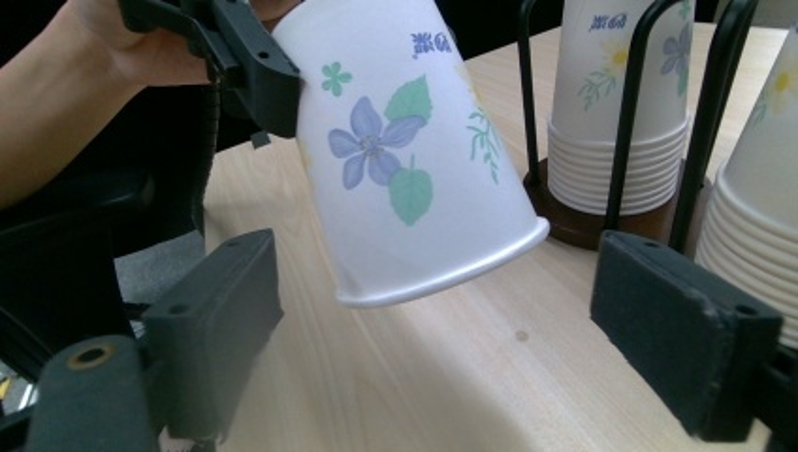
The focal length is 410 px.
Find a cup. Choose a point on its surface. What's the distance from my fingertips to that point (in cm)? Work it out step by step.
Where the fingertips would meet: at (430, 249), depth ≈ 11.2 cm
Cup: at (428, 217), depth ≈ 10.6 cm
Ahead = object depth - fingertip depth = 10.6 - 11.2 = -0.6 cm
Right of the fingertips ≈ -0.1 cm
Down from the fingertips ≈ -0.9 cm
Total distance = sqrt(ahead^2 + right^2 + down^2) = sqrt((-0.6)^2 + (-0.1)^2 + (-0.9)^2) = 1.1 cm
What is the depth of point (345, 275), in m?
0.118
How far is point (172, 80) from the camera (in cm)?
23.4
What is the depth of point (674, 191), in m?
0.238
